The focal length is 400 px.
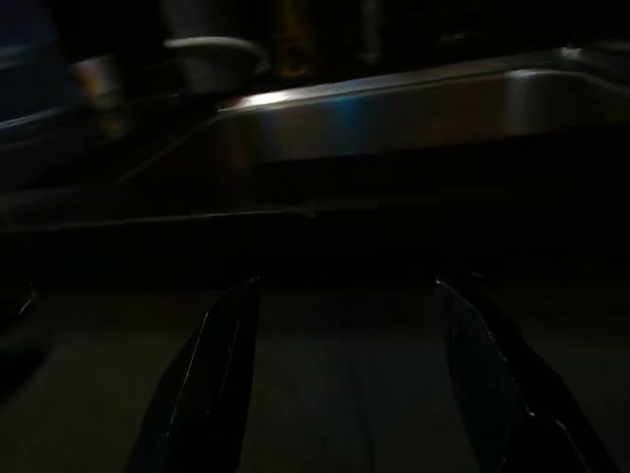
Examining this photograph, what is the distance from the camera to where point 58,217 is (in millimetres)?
235

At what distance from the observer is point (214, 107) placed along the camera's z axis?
629 millimetres

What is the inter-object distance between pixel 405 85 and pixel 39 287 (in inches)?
19.53

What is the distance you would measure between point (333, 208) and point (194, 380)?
0.127 metres

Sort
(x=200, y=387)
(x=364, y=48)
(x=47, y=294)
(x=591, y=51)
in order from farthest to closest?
(x=364, y=48) → (x=591, y=51) → (x=47, y=294) → (x=200, y=387)

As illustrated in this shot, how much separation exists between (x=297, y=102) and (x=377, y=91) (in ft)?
0.393

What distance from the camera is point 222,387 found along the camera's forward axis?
70mm

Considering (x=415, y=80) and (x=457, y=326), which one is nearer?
(x=457, y=326)

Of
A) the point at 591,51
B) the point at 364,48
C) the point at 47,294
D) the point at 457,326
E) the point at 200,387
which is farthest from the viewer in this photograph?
the point at 364,48

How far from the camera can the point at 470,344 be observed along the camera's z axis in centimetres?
8.8

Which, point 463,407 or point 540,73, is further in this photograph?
point 540,73

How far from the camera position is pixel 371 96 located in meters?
0.580

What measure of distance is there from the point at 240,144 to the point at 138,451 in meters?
0.587

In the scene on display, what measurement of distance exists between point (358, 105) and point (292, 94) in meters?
0.105

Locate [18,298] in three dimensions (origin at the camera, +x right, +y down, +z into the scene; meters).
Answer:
(-0.208, 0.050, 0.282)

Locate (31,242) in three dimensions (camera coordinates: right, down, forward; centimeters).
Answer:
(-16.8, 0.9, 23.9)

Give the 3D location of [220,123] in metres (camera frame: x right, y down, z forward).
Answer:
(-0.142, -0.156, 0.603)

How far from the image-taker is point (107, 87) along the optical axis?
2.350ft

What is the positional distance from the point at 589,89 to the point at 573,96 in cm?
2.8

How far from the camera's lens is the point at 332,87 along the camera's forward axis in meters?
0.601

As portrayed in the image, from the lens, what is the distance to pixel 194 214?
205 millimetres

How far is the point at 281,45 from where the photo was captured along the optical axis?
0.609 m
